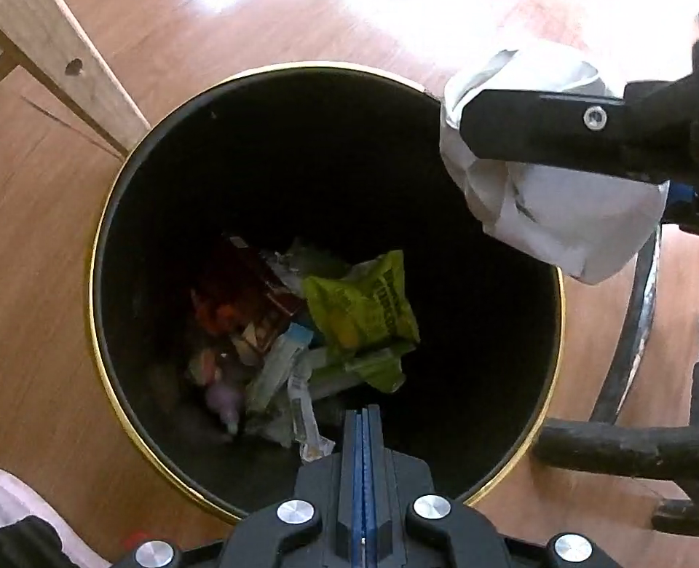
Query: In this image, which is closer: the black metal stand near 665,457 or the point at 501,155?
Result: The point at 501,155
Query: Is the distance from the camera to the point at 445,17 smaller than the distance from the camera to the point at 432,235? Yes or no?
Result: No
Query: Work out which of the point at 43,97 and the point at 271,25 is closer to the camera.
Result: The point at 43,97
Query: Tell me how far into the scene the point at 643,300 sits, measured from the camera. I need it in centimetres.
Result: 47.3 cm
